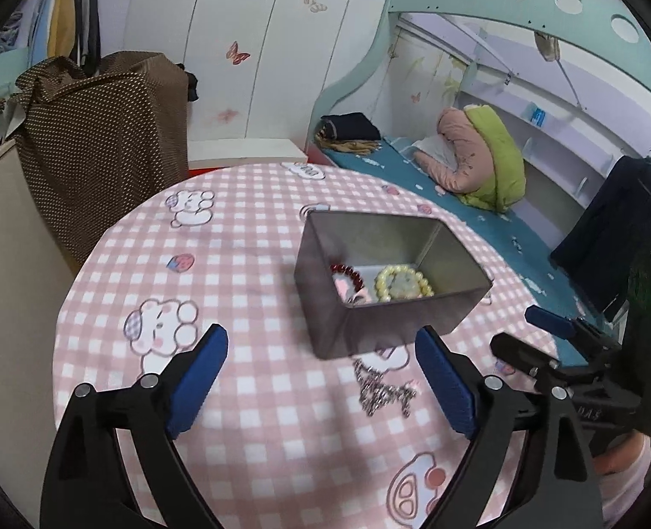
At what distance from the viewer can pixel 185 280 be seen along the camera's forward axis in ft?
0.669

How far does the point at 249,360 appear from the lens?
0.171 meters

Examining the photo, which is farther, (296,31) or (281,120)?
(281,120)

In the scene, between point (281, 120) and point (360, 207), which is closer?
point (360, 207)

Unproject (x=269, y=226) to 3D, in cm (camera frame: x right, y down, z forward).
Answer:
(-6.2, -4.1, 28.3)

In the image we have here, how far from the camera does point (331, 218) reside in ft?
0.691

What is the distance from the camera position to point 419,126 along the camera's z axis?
5.485 ft

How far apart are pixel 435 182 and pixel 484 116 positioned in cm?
52.9

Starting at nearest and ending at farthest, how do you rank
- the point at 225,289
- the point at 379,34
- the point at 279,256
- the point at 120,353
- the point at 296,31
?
the point at 120,353, the point at 225,289, the point at 279,256, the point at 296,31, the point at 379,34

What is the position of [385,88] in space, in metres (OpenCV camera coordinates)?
(0.387, -1.116, 1.378)

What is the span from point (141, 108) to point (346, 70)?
1225 millimetres

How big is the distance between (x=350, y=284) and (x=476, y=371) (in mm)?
171

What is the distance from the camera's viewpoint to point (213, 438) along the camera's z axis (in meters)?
0.124

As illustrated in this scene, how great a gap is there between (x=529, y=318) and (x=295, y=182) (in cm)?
34.5

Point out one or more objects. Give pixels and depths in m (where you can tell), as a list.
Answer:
- grey metal box (411, 319): 0.175 m
- teal sheet (471, 213): 1.194 m
- pink checked tablecloth (253, 246): 0.254 m
- red bead bracelet (348, 272)
- silver chain (383, 390)
- yellow bead bracelet (403, 283)

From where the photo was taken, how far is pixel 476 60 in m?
1.303

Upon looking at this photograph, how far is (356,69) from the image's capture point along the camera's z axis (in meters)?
1.214

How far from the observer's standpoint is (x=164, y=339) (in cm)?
16.2
